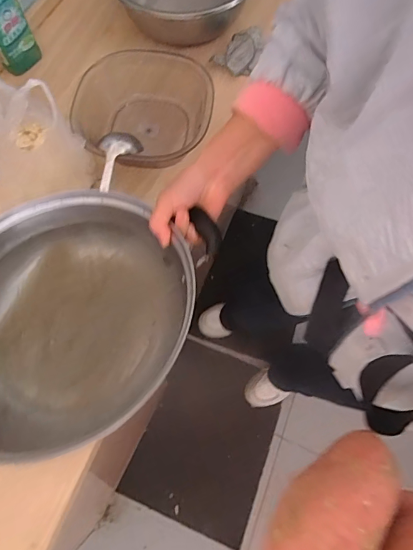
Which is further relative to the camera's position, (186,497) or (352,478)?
(186,497)

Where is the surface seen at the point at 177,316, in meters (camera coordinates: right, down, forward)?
(-0.032, 0.042, 0.423)

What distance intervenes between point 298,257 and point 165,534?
977 mm

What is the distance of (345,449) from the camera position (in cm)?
30.6

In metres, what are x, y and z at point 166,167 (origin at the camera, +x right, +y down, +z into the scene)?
(-0.067, -0.180, 0.617)

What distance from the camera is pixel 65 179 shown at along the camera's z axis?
0.577m

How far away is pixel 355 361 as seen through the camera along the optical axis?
42.9 centimetres

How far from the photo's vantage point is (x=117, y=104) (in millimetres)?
644

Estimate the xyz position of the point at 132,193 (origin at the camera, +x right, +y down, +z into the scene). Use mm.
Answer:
(-124, -139, 628)

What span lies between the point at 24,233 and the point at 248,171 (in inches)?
10.64

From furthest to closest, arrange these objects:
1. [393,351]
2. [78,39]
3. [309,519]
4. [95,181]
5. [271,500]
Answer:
[271,500], [78,39], [95,181], [393,351], [309,519]

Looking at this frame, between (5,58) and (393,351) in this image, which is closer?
(393,351)

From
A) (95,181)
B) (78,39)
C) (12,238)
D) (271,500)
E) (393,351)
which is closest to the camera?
(393,351)

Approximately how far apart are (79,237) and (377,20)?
0.370 meters

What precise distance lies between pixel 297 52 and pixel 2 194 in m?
0.449

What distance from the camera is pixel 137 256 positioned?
44.2 centimetres

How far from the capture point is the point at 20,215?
0.426 metres

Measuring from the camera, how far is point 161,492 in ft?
3.678

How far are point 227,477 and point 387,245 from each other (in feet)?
3.552

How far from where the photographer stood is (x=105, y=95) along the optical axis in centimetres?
62.6

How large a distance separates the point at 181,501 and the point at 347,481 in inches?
37.91

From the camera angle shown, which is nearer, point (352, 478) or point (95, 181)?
point (352, 478)

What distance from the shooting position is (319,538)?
0.901 feet
